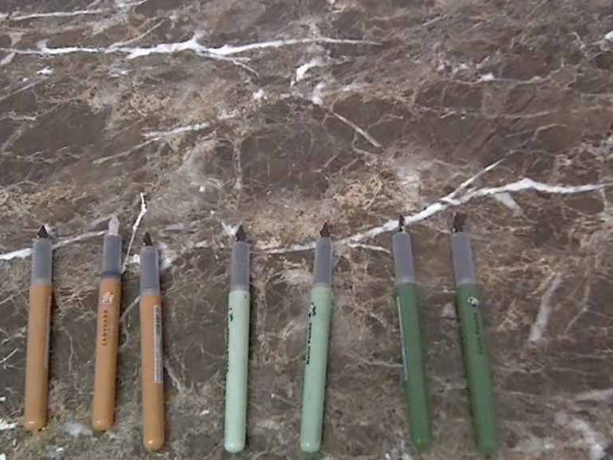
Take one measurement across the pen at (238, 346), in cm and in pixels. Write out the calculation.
True span ≈ 12.2 cm
Edges: (235, 453), (242, 228)
Span in pixels = √((242 - 235)² + (453 - 228)²) = 225 px
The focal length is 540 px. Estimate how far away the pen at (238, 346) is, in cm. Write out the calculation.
Distance from the camera = focal length · true span / span in pixels = 540 · 12.2 / 225 = 29.3 cm
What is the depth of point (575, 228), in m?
0.312
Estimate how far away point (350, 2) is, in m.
0.425
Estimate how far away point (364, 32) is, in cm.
40.6
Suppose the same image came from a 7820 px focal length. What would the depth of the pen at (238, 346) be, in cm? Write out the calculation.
Distance from the camera = focal length · true span / span in pixels = 7820 · 12.2 / 225 = 424.0 cm
